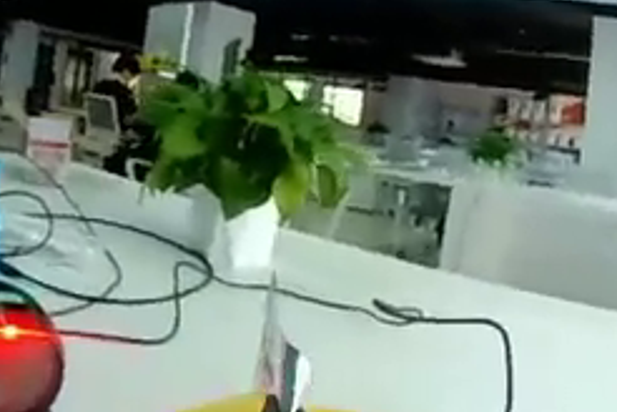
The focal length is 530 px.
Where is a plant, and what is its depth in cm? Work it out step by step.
Position in the image: (239, 139)
Opposite edges: (159, 141), (342, 141)
Apparent span = 342 - 159 = 183 px
True span: about 27.6 cm
Depth = focal length * true span / apparent span = 530 * 27.6 / 183 = 79.9 cm
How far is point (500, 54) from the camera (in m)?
5.008
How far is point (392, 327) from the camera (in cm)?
65.9
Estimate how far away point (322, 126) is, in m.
0.808
